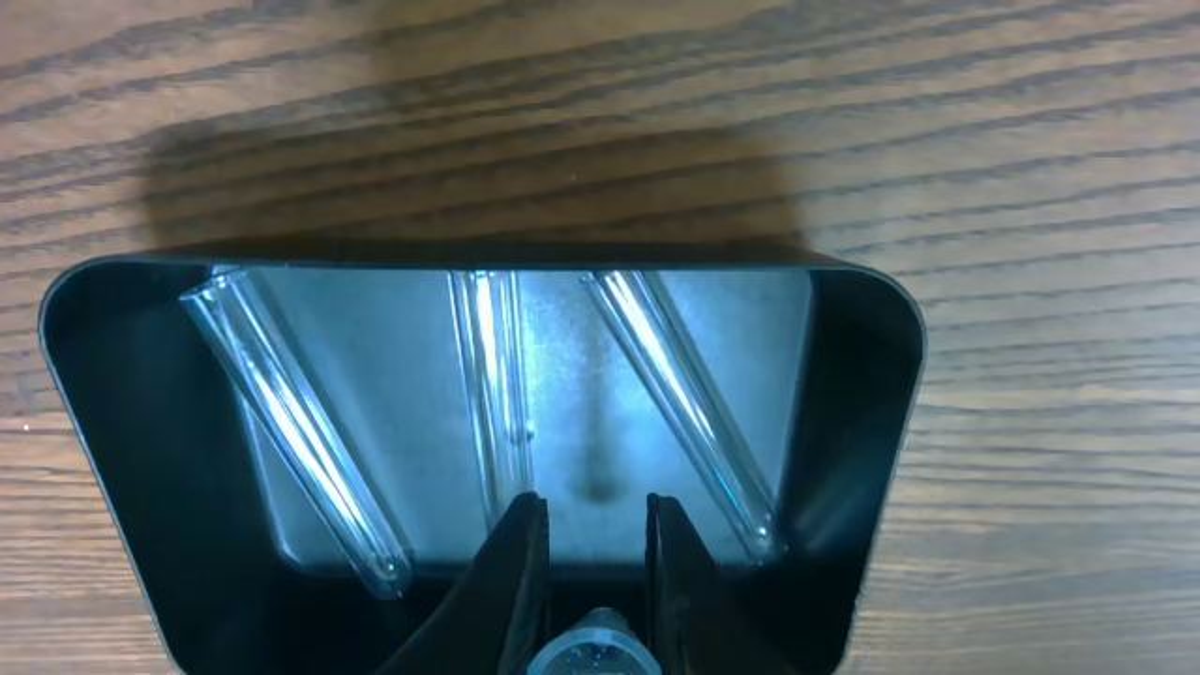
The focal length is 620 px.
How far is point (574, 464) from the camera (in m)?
0.188
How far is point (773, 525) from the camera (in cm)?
19.6
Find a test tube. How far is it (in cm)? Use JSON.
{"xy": [627, 291], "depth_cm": 16.6}
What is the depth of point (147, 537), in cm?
14.9
